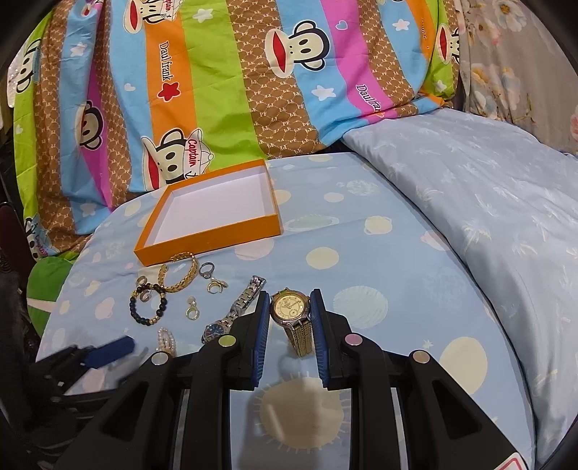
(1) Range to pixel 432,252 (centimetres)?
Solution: 21.9 centimetres.
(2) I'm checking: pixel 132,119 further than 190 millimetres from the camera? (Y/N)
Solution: Y.
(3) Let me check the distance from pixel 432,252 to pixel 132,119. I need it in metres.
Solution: 0.732 metres.
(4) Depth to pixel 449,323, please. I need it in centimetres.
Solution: 15.7 centimetres.
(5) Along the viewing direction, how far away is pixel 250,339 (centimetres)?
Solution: 7.7 centimetres.
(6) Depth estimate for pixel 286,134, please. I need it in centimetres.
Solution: 49.7 centimetres.
